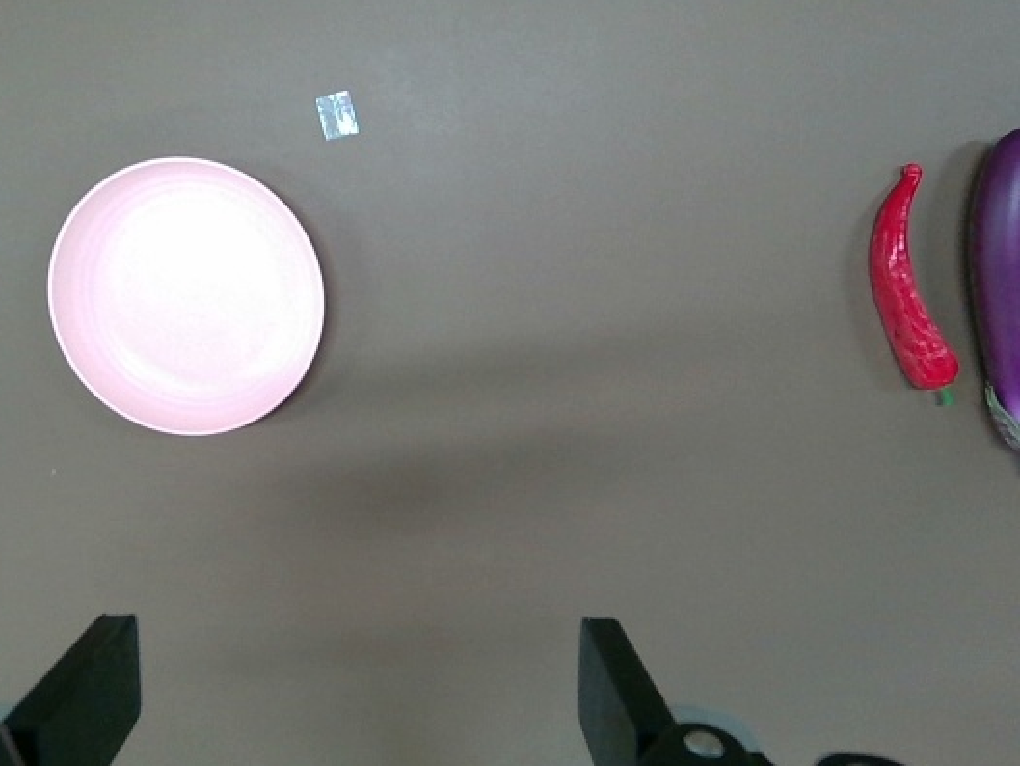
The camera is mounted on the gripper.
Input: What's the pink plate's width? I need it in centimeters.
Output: 19.5 centimeters
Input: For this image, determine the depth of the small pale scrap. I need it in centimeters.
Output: 52.8 centimeters
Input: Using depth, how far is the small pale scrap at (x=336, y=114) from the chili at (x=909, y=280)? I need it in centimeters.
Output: 41.9 centimeters
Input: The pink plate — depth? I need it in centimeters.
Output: 55.0 centimeters
